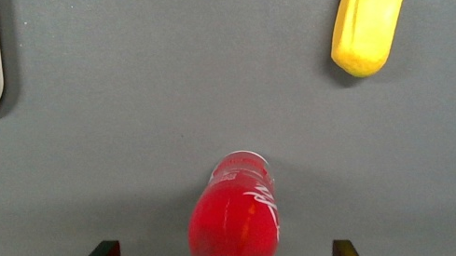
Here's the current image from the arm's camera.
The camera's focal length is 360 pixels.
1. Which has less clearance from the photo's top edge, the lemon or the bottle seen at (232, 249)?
the lemon
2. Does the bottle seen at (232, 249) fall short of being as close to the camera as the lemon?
no
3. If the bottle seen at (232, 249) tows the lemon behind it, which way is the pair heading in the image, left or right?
left
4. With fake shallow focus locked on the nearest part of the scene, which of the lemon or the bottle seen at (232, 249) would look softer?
the lemon
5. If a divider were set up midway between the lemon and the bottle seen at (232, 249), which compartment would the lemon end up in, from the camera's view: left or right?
right
